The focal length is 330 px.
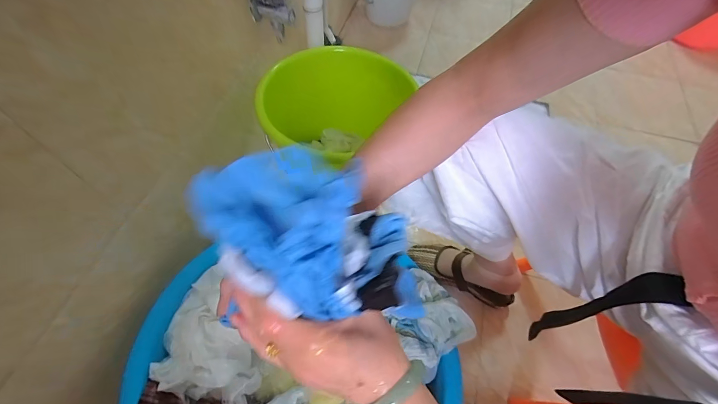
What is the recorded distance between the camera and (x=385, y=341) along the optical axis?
24.8 centimetres

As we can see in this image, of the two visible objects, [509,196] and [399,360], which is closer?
[399,360]

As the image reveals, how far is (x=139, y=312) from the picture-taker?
0.571 meters

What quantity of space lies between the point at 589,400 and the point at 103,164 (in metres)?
0.669

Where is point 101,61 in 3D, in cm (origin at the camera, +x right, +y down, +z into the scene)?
(-30.6, -16.8, 39.0)

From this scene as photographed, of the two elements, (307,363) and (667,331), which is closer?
(307,363)

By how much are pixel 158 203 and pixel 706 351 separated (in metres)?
0.679

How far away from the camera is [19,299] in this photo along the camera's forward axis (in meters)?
0.364

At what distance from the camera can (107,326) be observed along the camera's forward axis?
0.515m

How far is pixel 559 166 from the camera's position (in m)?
0.389

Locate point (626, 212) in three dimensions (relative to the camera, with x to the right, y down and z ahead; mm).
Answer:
(317, 12, 388)

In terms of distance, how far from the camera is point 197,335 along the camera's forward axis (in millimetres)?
525

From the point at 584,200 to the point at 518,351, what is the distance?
0.444m

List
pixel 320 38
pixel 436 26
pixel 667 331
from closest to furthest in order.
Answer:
pixel 667 331 → pixel 320 38 → pixel 436 26

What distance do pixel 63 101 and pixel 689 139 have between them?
1516 millimetres

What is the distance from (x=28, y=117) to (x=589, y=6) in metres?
0.504

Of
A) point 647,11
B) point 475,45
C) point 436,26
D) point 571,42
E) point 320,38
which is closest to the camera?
point 647,11

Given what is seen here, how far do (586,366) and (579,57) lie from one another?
2.128ft

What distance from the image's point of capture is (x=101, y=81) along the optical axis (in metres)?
0.396

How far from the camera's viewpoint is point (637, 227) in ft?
1.271

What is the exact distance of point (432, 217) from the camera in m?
0.589

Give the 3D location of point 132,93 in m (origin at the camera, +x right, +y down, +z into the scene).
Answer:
(-0.304, -0.146, 0.441)
